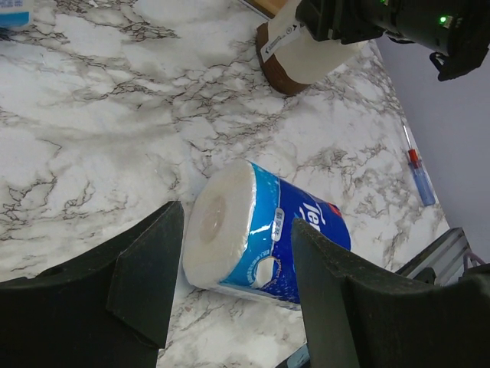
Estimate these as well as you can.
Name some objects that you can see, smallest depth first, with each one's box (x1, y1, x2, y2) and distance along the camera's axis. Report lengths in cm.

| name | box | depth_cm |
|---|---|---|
| blue and white package | [183, 160, 351, 307] | 20.4 |
| white and brown container | [256, 0, 365, 95] | 37.9 |
| blue screwdriver | [402, 122, 436, 206] | 61.7 |

